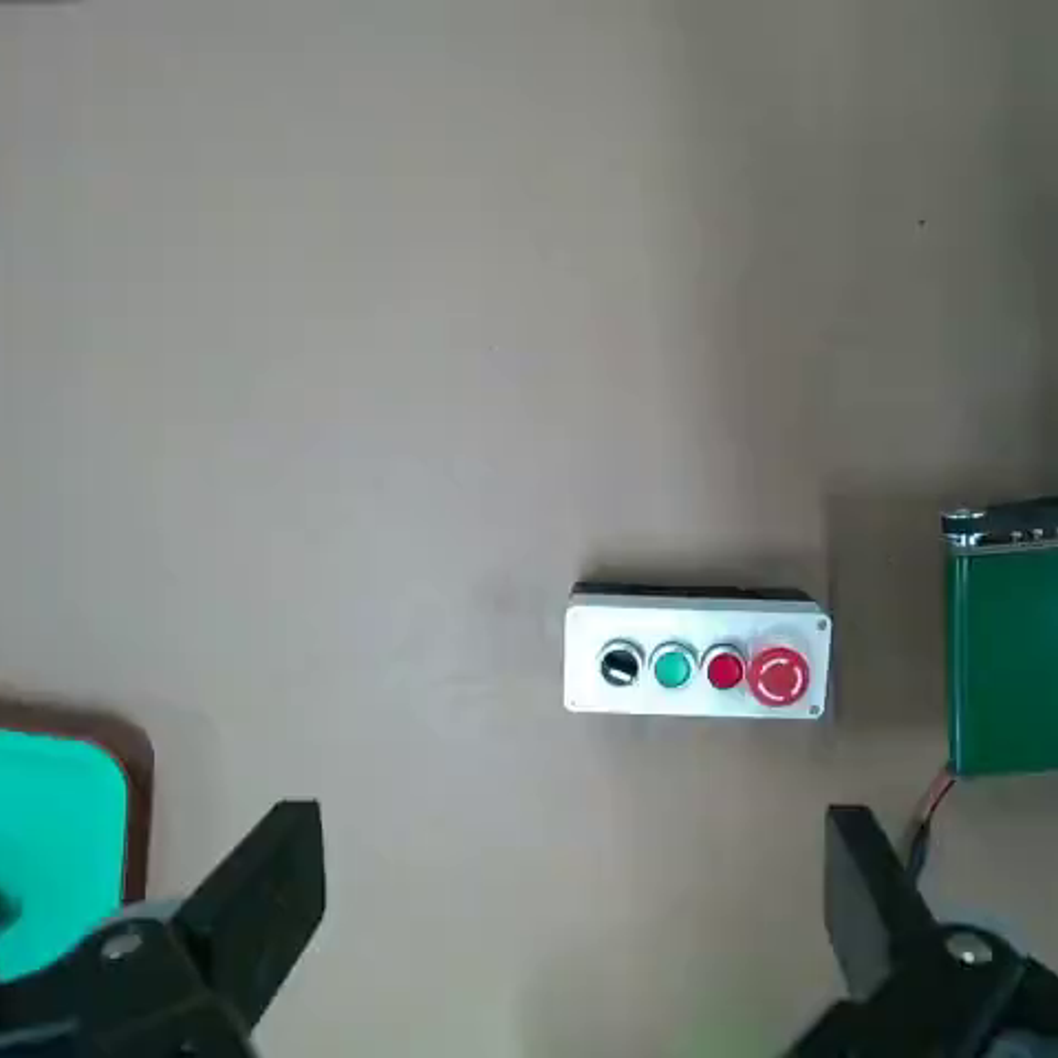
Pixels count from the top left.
**Question:** Which of these is tinier in real life, the red button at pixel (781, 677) or the control box at pixel (662, 651)?
**Answer:** red button

**Question:** Holding the camera still, in which sideways direction must the red button be moved to be centred in the image?
**Answer:** left

